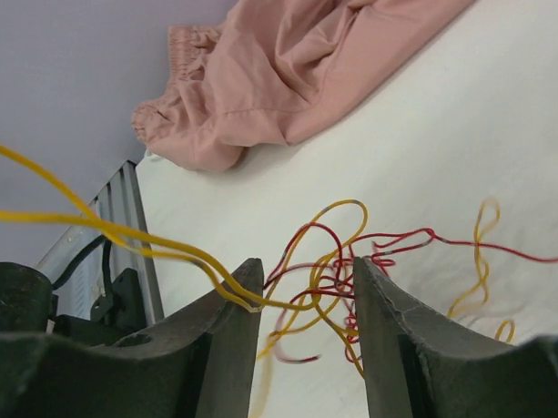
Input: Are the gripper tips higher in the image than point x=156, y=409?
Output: yes
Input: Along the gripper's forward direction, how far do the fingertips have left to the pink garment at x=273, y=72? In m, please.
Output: 0.231 m
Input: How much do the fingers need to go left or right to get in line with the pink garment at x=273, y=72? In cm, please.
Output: left 3.0 cm
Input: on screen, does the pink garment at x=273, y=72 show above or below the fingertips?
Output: above
